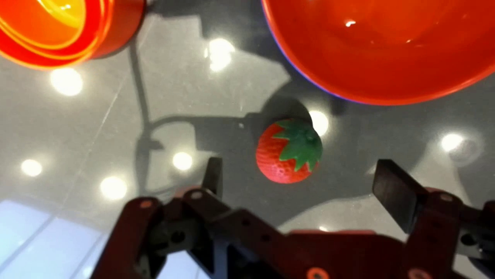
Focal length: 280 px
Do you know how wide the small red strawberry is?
My estimate is 1.6 inches.

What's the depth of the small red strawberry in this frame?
It's 6.9 inches away.

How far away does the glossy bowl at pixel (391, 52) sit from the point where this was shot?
Close to 7.0 inches.

